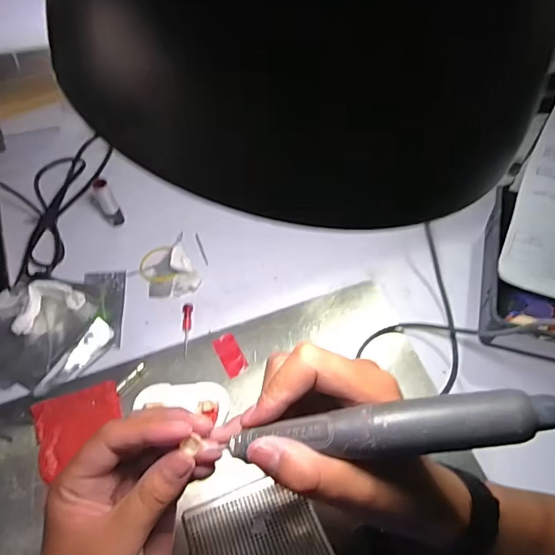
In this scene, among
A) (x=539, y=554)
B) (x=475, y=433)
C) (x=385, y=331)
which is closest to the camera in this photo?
(x=475, y=433)

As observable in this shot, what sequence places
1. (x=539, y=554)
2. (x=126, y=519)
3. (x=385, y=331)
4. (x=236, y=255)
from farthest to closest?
(x=236, y=255)
(x=385, y=331)
(x=539, y=554)
(x=126, y=519)

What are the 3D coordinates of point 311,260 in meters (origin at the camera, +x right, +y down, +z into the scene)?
(0.037, -0.018, 0.506)

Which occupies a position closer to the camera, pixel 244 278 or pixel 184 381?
pixel 184 381

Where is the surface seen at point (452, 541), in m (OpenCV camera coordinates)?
(0.106, 0.160, 0.263)

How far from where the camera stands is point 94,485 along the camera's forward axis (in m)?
0.264

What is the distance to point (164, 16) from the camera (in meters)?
0.126

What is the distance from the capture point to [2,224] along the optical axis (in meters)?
0.521

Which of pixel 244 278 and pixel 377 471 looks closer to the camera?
pixel 377 471

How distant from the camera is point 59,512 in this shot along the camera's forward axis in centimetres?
25.4

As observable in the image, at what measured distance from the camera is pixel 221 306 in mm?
468

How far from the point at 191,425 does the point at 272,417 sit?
53 mm

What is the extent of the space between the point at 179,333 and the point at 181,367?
3.5cm

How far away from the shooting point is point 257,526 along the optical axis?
347 millimetres

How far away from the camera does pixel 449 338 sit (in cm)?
44.5

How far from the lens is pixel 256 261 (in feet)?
1.656

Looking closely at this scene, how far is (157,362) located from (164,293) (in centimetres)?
7.4

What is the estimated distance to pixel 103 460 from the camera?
0.260 metres

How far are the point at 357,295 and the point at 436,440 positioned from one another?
0.910 ft

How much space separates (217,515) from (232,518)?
0.012 metres

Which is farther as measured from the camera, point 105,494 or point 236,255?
point 236,255

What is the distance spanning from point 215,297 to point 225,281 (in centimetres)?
2.3

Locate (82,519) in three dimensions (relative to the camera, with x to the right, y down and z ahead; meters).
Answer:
(-0.109, 0.135, 0.251)
